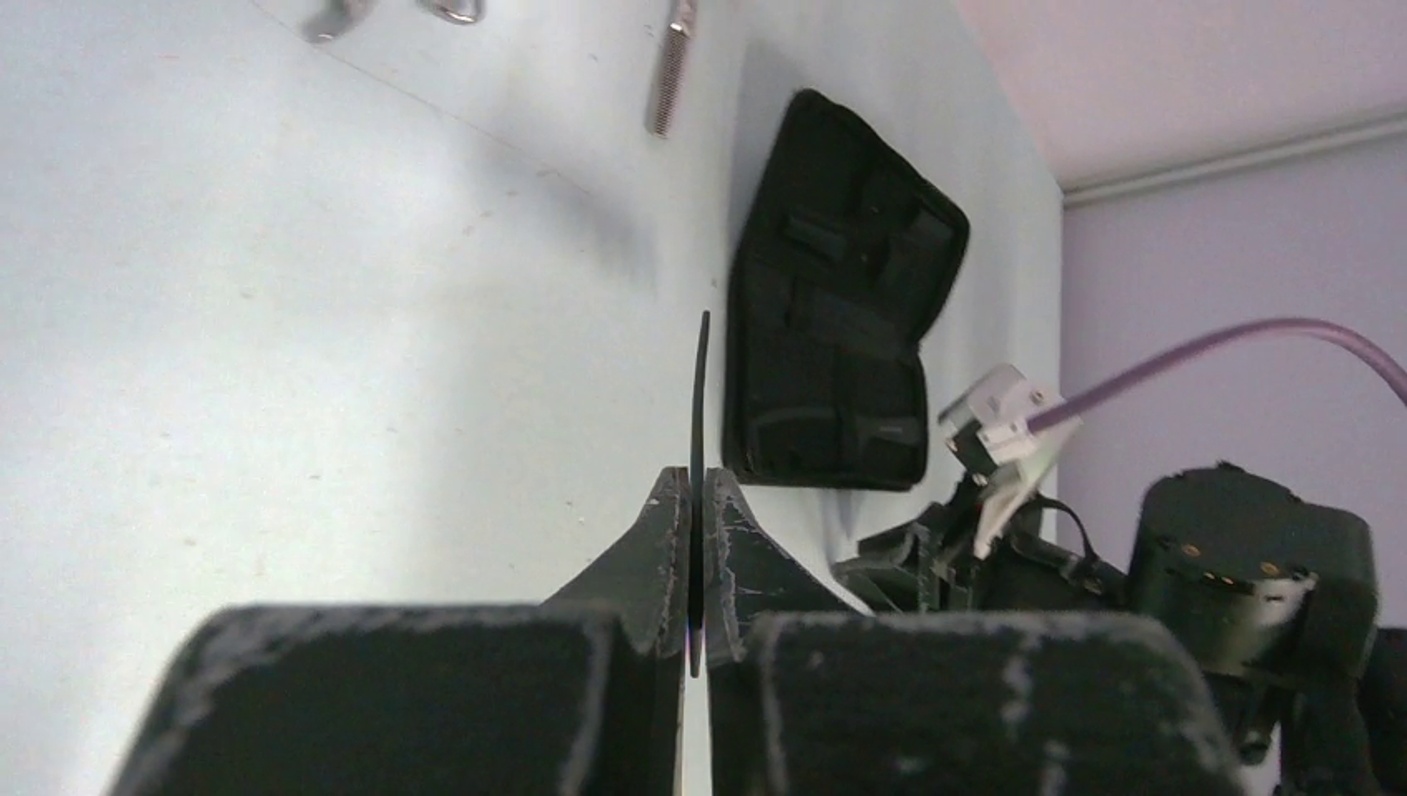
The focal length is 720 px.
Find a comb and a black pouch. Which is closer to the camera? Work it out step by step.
Comb: at (671, 58), depth ≈ 35.2 cm
Black pouch: at (851, 247), depth ≈ 43.7 cm
Comparison: 35.2 < 43.7
Closer: comb
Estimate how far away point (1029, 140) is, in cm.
81.6
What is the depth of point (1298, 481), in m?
0.712
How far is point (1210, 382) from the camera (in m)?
0.786
